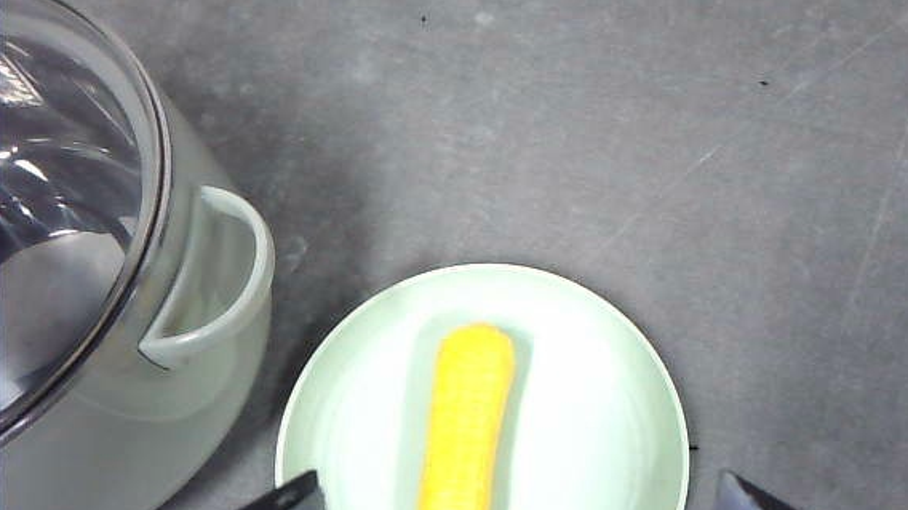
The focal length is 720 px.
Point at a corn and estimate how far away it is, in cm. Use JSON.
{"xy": [473, 368], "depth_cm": 35.5}
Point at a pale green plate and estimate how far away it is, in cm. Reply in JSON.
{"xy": [592, 478], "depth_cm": 37.1}
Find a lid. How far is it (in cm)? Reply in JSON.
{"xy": [77, 112], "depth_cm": 36.1}
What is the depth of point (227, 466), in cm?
37.9
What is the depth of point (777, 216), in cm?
43.3
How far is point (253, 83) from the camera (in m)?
0.471
